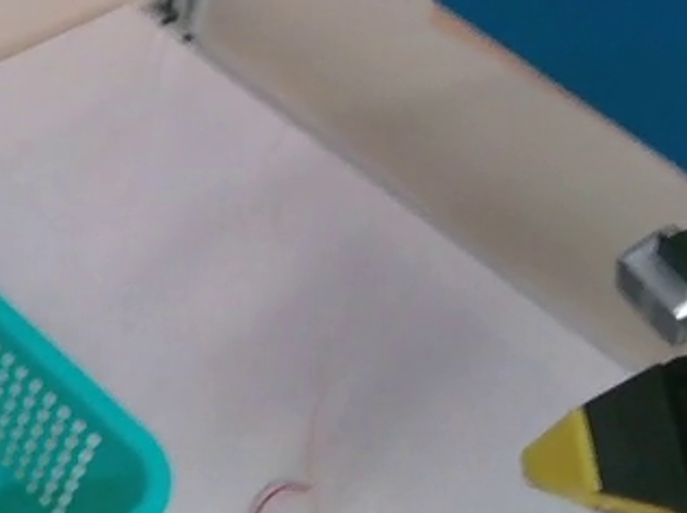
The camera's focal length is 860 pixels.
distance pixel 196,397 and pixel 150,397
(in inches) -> 1.2 inches
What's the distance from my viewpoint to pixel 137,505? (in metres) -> 0.378 metres
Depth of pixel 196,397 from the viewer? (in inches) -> 21.6 inches
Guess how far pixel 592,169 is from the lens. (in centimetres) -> 73.2 centimetres
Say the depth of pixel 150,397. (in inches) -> 21.1 inches
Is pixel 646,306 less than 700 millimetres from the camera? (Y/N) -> Y
